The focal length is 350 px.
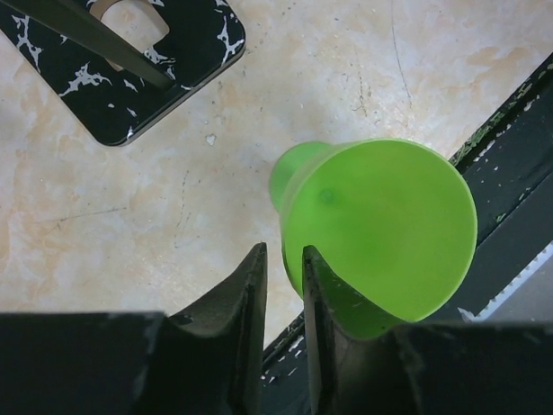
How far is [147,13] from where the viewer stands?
258mm

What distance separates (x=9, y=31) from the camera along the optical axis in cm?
24.9

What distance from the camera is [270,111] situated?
0.953 ft

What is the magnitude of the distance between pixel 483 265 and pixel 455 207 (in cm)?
21.9

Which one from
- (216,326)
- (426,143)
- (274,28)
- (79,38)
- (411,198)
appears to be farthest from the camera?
(426,143)

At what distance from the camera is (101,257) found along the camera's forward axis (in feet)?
0.999

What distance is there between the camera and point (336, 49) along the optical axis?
284mm

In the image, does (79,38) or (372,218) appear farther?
(372,218)

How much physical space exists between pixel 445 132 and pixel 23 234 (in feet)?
1.218

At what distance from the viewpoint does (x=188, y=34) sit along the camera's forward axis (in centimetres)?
25.7

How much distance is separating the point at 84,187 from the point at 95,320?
294 mm

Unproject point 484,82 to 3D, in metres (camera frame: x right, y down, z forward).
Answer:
(0.180, -0.108, 0.298)

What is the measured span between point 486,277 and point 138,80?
35.2 cm

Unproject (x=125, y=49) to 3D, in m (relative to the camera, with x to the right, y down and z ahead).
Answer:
(-0.070, -0.073, 0.164)

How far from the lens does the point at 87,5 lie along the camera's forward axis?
249mm

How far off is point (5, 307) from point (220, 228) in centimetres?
19.9

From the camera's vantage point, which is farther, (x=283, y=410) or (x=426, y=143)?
(x=283, y=410)

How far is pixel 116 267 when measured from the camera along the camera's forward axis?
30.7cm

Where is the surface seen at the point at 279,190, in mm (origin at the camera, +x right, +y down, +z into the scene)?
(2, -14, 299)

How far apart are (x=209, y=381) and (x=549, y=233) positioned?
38.6 centimetres

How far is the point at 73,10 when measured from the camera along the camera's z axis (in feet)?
0.385

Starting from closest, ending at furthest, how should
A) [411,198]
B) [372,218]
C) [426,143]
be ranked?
[411,198] < [372,218] < [426,143]

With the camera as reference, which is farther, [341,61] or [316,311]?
[341,61]
